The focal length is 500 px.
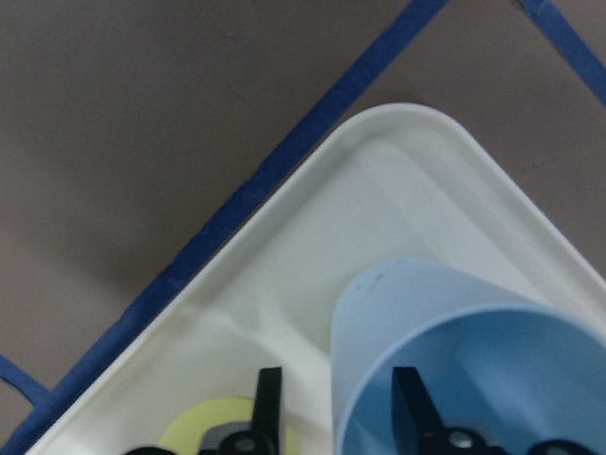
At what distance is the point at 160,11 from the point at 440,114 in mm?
108

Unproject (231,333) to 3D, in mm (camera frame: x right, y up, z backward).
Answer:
(-28, -41, -198)

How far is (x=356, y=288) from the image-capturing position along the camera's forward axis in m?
0.19

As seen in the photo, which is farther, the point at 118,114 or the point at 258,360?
the point at 258,360

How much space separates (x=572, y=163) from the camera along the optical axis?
20.0 centimetres

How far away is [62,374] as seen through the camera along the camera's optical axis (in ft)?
0.65

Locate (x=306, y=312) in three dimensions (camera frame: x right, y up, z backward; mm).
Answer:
(1, -34, -199)

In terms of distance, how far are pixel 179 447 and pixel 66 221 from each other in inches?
3.62

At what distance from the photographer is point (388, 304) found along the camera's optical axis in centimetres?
14.6

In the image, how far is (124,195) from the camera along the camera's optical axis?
18.6 centimetres

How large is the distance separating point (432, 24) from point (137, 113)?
0.11 metres

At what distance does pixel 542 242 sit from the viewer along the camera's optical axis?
0.20m

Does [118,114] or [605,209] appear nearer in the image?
[118,114]

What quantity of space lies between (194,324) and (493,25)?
161mm

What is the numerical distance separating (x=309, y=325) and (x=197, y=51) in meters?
0.11

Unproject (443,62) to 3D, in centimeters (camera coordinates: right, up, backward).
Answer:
(5.3, 6.2, -18.7)

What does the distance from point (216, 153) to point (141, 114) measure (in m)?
0.03

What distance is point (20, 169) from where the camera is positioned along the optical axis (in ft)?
0.59

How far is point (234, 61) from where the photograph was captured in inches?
7.11

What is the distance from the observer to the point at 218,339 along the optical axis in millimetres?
198
